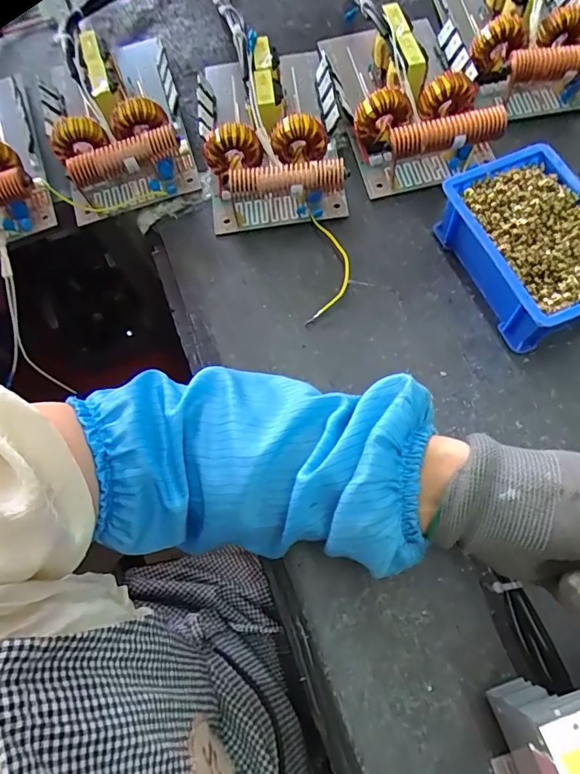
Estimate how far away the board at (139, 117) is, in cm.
45.1
